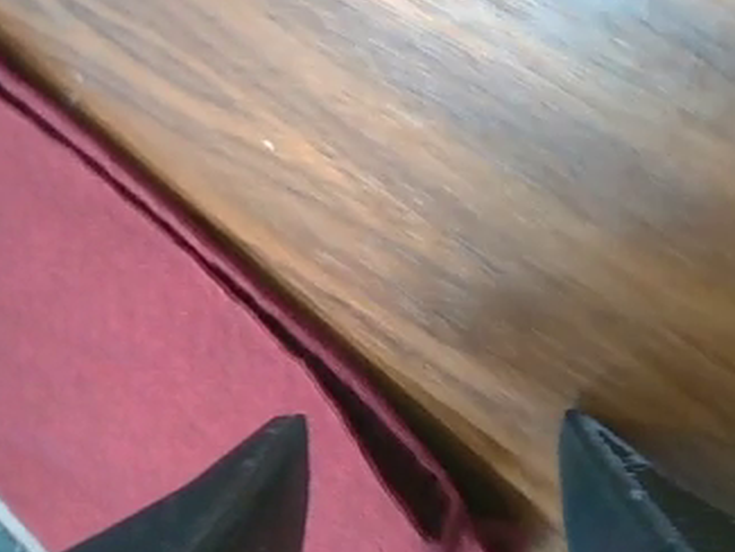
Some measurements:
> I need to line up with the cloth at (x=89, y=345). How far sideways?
left by 104mm
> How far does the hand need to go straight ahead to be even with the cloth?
about 84mm
